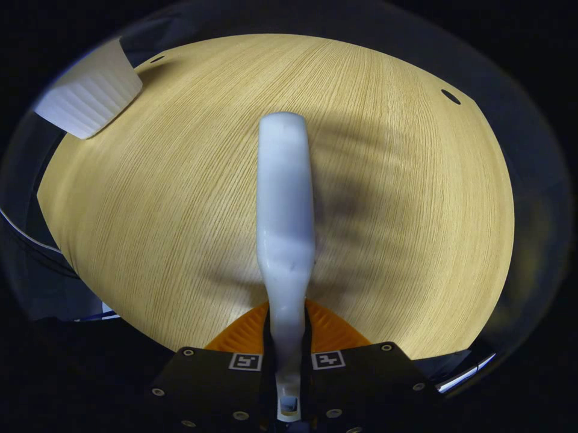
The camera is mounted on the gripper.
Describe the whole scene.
A wide-angle view looks over a light wood-grain table with dark surroundings. A black gripper with orange fingers is at the bottom, with a long, smooth pale object between its fingers. A white ribbed container sits at the upper left, and some cables are visible at the left edge.
Say the depth of the surface at [323, 201].
0.150 meters
Quick one: depth of the worktop near [404, 240]?
0.145 meters
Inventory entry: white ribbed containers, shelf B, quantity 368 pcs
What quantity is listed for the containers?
The listed quantity is 368 pcs.
Work out how far the surface at [235, 204] is from the camera's viewpoint.
0.150 meters
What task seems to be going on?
Gripping a long pale object
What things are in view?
A wood-grain table, a white ribbed container, a long pale object, some cables and a black and orange gripper are in view.
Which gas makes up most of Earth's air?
Nitrogen
